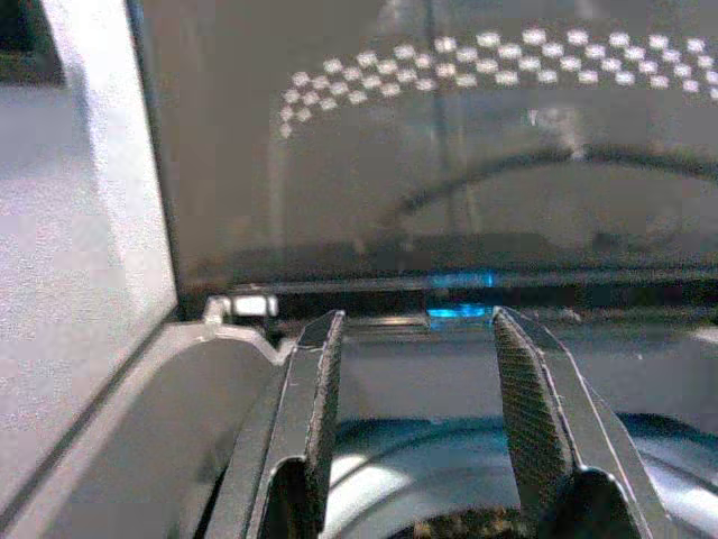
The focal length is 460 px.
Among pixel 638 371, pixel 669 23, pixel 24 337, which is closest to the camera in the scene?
pixel 669 23

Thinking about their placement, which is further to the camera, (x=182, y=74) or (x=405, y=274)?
(x=405, y=274)

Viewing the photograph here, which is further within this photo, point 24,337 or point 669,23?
point 24,337

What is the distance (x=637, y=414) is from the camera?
321 millimetres

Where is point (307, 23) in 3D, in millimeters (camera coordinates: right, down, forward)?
(-29, -131, 243)

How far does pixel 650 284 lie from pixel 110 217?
49.0cm

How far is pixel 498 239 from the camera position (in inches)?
11.93

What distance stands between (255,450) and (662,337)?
29.7 centimetres

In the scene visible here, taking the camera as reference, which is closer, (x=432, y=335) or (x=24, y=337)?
(x=432, y=335)

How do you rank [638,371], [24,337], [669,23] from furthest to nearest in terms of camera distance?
[24,337], [638,371], [669,23]

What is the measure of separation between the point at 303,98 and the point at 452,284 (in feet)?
0.467

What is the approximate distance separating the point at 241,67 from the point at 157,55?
44mm

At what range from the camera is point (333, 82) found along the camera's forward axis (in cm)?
25.6

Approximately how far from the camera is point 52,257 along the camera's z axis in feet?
1.311

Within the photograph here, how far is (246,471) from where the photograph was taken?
0.067m

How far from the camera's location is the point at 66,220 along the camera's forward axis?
0.418 metres

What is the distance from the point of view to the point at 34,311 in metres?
0.376

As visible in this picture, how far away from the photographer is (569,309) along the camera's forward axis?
0.284m

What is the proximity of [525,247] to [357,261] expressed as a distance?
114 millimetres

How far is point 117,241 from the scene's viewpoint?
0.489 metres

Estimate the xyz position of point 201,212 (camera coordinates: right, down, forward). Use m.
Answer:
(-0.097, -0.034, 0.276)

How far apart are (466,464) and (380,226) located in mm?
229

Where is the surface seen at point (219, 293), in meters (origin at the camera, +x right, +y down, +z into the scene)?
(-0.090, 0.016, 0.289)
